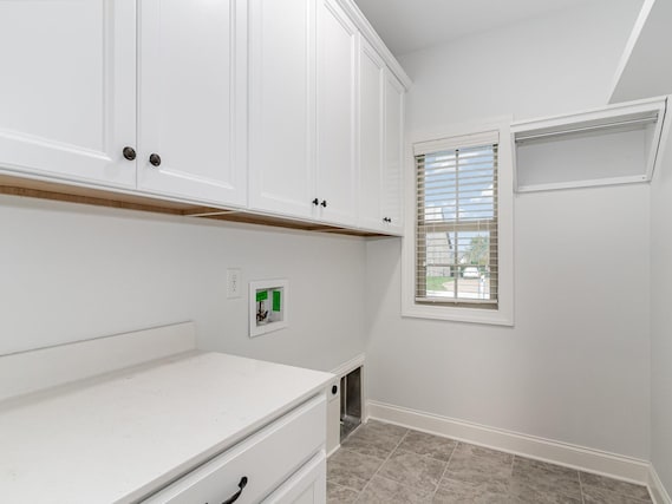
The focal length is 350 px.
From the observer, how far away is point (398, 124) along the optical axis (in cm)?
241

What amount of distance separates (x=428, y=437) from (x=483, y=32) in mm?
2737

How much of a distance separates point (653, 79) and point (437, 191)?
47.8 inches

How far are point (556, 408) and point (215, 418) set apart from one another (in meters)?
2.14

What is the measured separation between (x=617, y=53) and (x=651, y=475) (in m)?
2.30

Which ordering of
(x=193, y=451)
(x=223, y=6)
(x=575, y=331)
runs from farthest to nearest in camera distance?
(x=575, y=331)
(x=223, y=6)
(x=193, y=451)

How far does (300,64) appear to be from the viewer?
1393mm

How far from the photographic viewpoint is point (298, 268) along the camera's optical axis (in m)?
1.90

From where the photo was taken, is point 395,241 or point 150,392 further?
point 395,241

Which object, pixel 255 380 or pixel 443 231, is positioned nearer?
pixel 255 380

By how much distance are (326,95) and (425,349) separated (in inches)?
70.5

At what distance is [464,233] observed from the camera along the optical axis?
2.35 metres

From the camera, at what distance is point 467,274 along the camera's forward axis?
2.34m

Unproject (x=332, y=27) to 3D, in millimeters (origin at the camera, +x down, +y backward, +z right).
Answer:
(-1038, -1608, -15)

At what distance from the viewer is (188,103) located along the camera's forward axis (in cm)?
95

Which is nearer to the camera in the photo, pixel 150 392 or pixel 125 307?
pixel 150 392

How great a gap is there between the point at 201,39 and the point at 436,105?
187 centimetres

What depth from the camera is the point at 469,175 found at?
2330 millimetres

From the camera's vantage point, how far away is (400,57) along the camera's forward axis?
260 centimetres

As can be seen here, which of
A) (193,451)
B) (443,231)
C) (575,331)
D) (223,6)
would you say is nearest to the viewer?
(193,451)

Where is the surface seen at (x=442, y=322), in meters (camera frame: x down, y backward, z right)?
(0.49, -2.40, 0.74)

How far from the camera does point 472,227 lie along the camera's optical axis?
232cm

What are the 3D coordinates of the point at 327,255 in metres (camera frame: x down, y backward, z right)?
(0.02, -2.18, -0.05)
